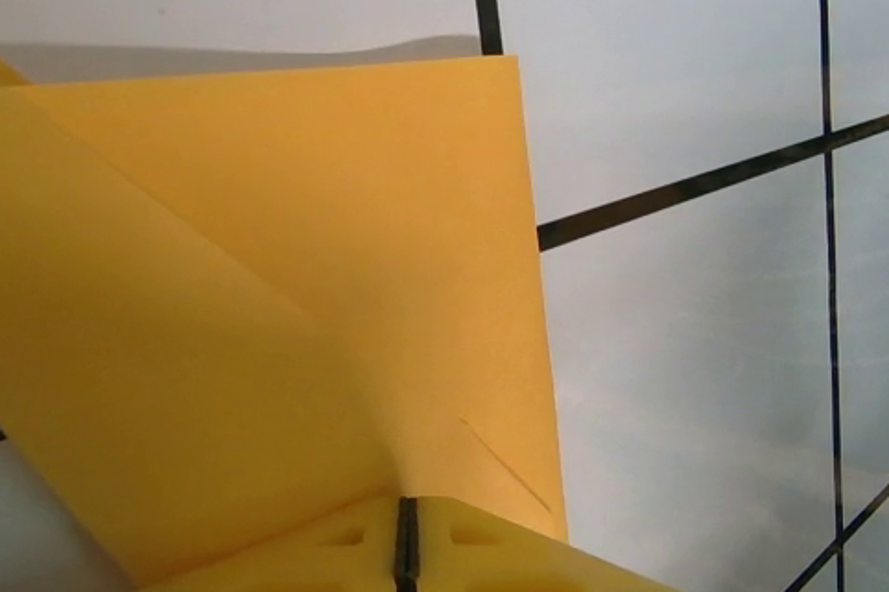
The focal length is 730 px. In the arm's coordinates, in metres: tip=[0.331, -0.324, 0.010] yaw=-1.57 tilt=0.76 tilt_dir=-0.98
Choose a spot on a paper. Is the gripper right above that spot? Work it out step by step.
Paper: pixel (272, 242)
Where the gripper would land: (396, 524)
Gap right in the picture: about -0.020 m
Gap up in the picture: about 0.037 m
Picture right, in the arm's axes = (cos(yaw), sin(yaw)) = (cos(-1.57), sin(-1.57)) = (0.001, -1.000)
Picture up, in the arm's axes = (-sin(yaw), cos(yaw)) = (1.000, 0.001)
Move = gap right * picture right + gap up * picture up = -0.020 * (0.001, -1.000) + 0.037 * (1.000, 0.001) = (0.037, 0.020) m
New position = tip + move = (0.331, -0.324) + (0.037, 0.020) = (0.368, -0.304) m
Distance to move = sqrt(0.037^2 + 0.020^2) = 0.042 m
Lined up (within 0.02 m)? 0.042 >= 0.02, so no
